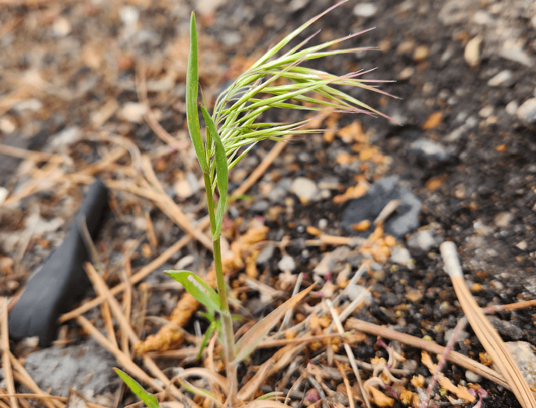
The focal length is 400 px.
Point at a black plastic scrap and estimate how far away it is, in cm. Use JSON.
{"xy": [60, 275], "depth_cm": 13.6}
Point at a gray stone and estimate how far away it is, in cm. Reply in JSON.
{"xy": [73, 369], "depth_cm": 12.0}
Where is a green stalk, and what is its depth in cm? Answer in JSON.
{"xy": [221, 283], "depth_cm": 9.5}
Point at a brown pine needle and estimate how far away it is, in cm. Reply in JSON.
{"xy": [428, 347], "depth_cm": 10.4}
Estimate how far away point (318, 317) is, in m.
0.12
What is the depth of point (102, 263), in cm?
14.8
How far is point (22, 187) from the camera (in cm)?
17.4
